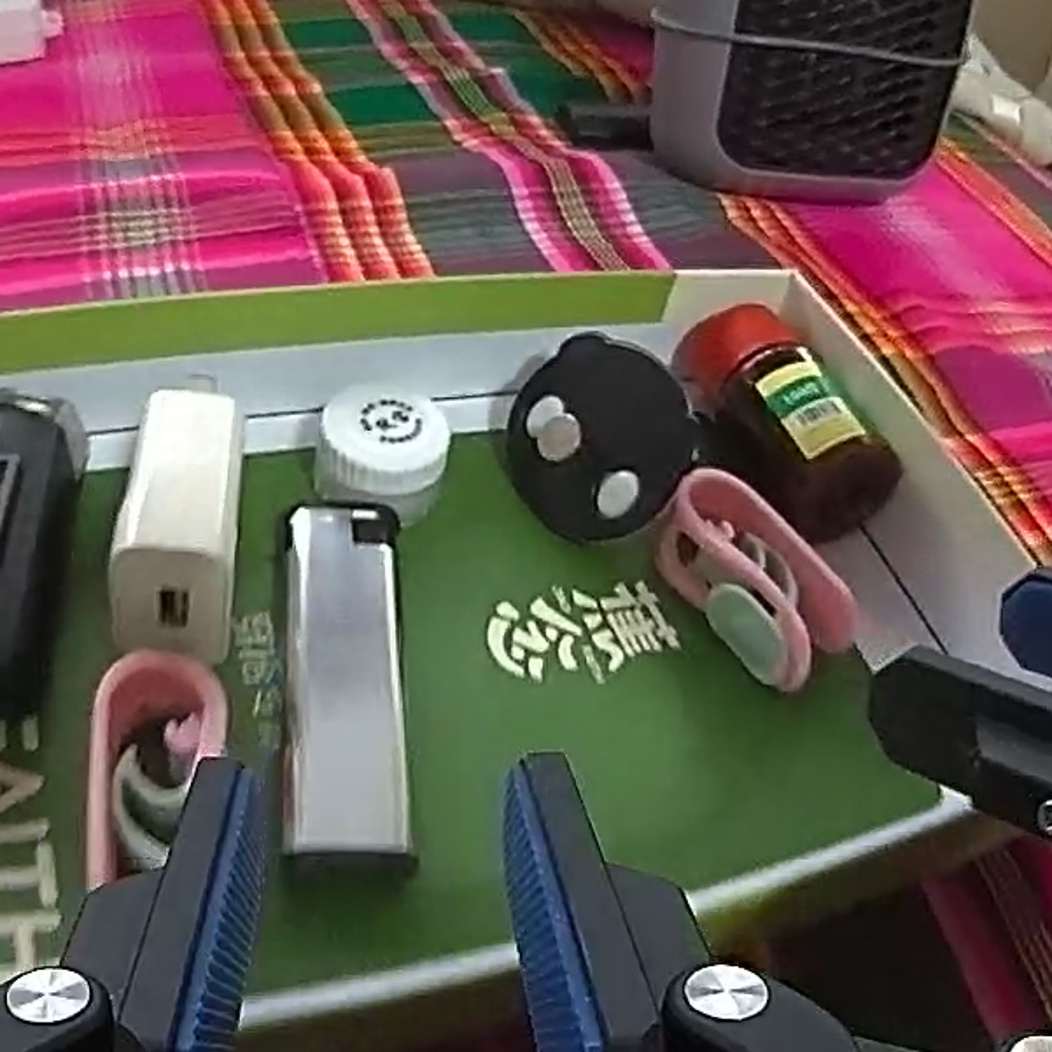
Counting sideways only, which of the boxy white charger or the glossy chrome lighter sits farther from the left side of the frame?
the glossy chrome lighter
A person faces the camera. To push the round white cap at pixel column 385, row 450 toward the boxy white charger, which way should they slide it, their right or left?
right
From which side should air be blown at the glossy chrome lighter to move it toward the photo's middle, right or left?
left
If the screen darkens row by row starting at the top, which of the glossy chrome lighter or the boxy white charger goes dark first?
the boxy white charger
